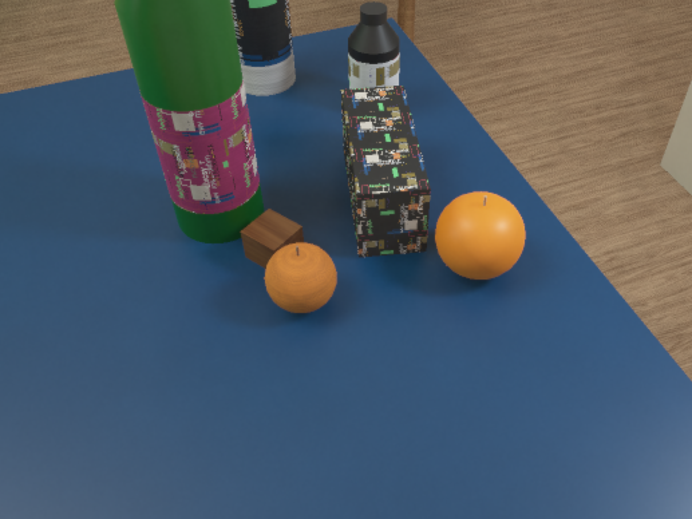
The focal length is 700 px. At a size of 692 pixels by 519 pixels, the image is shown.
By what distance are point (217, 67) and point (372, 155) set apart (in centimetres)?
16.4

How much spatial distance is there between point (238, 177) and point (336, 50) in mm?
364

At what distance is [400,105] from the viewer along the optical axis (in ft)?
2.333

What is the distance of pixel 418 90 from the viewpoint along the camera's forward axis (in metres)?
0.874

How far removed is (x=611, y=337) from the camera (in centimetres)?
60.3

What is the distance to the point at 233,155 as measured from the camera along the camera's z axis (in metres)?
0.636

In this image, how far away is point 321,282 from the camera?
601 millimetres

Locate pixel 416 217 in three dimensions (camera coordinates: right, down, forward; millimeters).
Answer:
(66, -39, 647)

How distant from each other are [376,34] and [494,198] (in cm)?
25.9

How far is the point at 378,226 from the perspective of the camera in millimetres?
651

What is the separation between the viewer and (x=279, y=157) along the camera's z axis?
0.791m

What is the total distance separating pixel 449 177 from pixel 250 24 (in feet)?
0.939

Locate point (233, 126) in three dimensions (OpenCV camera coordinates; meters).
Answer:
(-0.097, -0.116, 0.618)

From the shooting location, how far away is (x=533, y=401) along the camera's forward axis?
56.3 cm

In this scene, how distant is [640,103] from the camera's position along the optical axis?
83.18 inches

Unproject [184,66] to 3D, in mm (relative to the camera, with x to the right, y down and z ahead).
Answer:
(-126, -151, 558)
